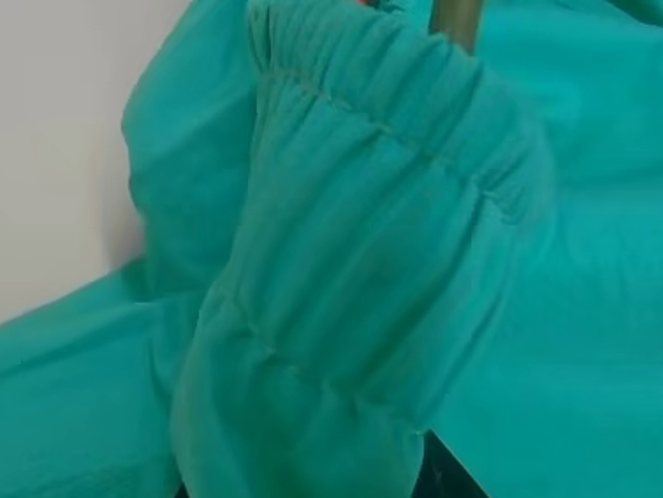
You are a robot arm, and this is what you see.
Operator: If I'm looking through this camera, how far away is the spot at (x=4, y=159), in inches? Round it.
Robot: about 9 inches
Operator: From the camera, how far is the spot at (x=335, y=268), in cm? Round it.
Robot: about 6 centimetres
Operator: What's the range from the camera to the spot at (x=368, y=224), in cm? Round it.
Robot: about 6 centimetres
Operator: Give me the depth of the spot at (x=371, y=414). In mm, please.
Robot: about 60 millimetres
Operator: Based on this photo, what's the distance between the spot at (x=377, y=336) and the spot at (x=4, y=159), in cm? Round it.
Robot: about 22 centimetres
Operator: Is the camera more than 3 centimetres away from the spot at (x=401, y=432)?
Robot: yes
